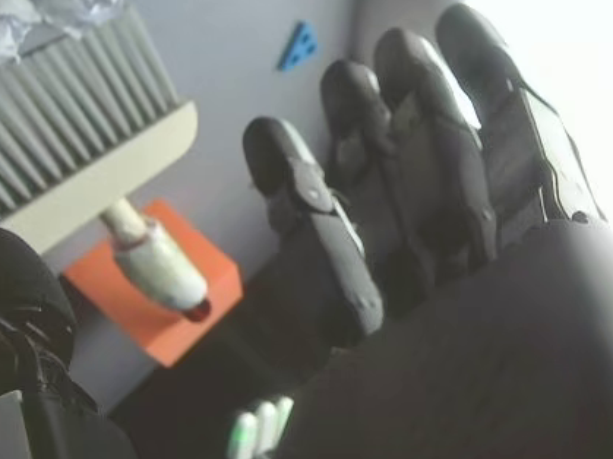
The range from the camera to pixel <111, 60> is 31 cm.
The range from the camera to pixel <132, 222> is 36 cm.
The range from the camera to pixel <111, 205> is 35 cm.
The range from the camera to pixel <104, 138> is 33 cm.
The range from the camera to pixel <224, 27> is 39 cm.
